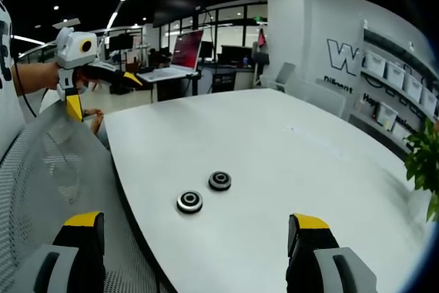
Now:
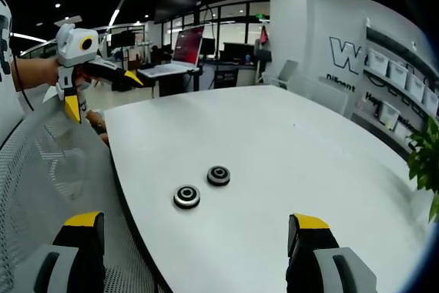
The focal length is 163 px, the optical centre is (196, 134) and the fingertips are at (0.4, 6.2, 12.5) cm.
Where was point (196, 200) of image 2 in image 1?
[199, 205]
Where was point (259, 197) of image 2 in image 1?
[259, 201]
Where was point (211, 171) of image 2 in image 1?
[212, 176]
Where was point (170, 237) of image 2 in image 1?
[174, 241]
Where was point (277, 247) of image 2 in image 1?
[277, 250]
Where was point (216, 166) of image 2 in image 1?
[218, 172]
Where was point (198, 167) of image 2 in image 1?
[199, 173]
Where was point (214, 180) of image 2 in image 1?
[216, 185]
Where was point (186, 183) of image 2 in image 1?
[189, 189]
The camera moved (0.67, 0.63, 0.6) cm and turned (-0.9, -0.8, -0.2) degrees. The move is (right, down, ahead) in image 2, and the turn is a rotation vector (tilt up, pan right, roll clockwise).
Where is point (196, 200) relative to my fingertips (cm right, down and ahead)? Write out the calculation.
Match in image 1: (199, 205)
Lens distortion: small
Corrected for the turn = (199, 205) rotated by (0.9, 0.8, 0.2) degrees = (201, 202)
Parallax in x = 201 − 196 = 5 px, too small to triangulate
Depth ≈ 24.1 cm
Right of the camera ≈ -0.1 cm
Down from the camera ≈ 10.4 cm
From the fingertips = (right, down, depth) − fingertips = (-0.1, 10.4, 24.1) − (0.4, 6.2, 12.5) = (-0.5, 4.2, 11.6) cm
Between the fingers? no
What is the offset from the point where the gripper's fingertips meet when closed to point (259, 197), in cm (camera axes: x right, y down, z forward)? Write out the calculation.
Match in image 1: (259, 201)
Lens distortion: too large to triangulate
Depth ≈ 26.5 cm
Right of the camera ≈ 11.5 cm
Down from the camera ≈ 11.6 cm
From the fingertips = (right, down, depth) − fingertips = (11.5, 11.6, 26.5) − (0.4, 6.2, 12.5) = (11.1, 5.4, 14.0) cm
Between the fingers? no
